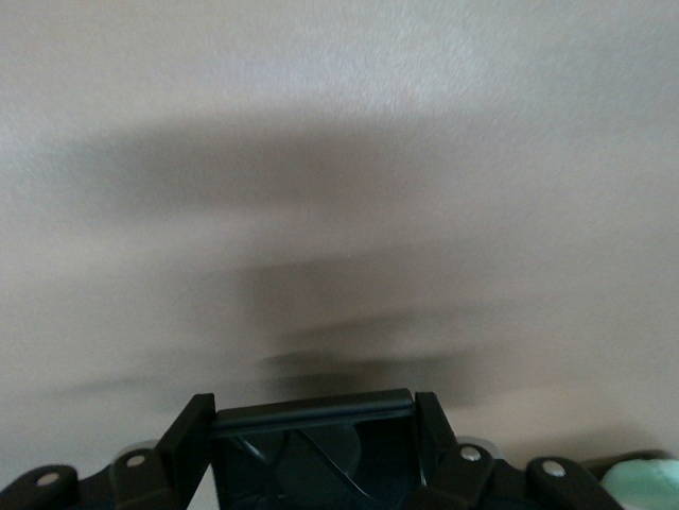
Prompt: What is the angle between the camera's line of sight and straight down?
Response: 17 deg.

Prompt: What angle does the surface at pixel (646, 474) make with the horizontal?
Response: 81 deg.

